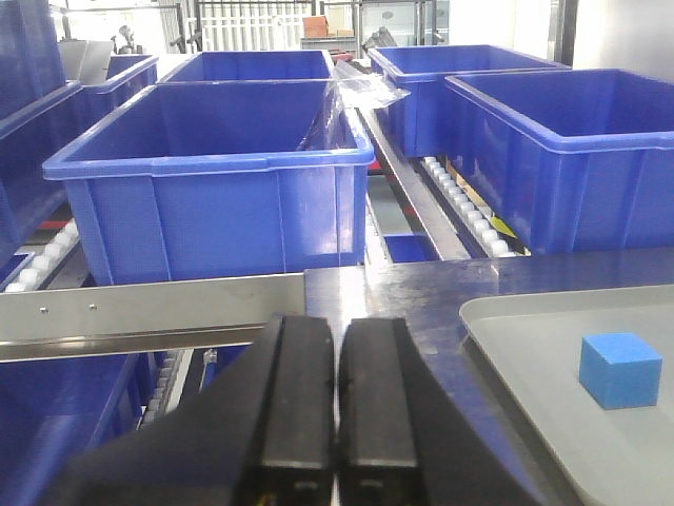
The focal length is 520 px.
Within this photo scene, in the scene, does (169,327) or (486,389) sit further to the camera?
(169,327)

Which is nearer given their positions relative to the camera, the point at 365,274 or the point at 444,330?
the point at 444,330

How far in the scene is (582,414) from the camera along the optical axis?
33.6cm

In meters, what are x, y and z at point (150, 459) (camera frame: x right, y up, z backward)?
(-0.021, -0.028, -0.064)

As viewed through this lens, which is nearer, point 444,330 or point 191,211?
point 444,330

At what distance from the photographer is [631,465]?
0.968ft

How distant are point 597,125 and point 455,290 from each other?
687 mm

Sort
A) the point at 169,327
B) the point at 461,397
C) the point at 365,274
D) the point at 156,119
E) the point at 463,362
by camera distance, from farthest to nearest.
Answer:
1. the point at 156,119
2. the point at 169,327
3. the point at 365,274
4. the point at 463,362
5. the point at 461,397

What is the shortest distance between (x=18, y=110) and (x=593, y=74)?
0.982 m

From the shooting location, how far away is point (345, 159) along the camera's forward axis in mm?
562

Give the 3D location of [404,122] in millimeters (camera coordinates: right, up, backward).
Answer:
(158, 213, -1044)

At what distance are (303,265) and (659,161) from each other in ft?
1.369

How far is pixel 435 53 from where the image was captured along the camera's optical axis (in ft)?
4.571

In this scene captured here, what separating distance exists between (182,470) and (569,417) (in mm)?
333

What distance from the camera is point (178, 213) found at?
578 mm

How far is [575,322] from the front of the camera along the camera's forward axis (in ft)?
1.472

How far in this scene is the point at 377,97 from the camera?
78.0 cm

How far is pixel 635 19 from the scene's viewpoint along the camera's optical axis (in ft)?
3.702

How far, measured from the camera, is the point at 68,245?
78.9 centimetres

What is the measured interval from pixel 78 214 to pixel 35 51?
1.373ft

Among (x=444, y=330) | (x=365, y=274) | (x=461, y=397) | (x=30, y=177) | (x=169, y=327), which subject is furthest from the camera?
(x=30, y=177)

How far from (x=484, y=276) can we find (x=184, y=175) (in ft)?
1.101

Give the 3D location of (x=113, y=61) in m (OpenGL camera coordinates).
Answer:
(-0.519, 0.410, -1.284)
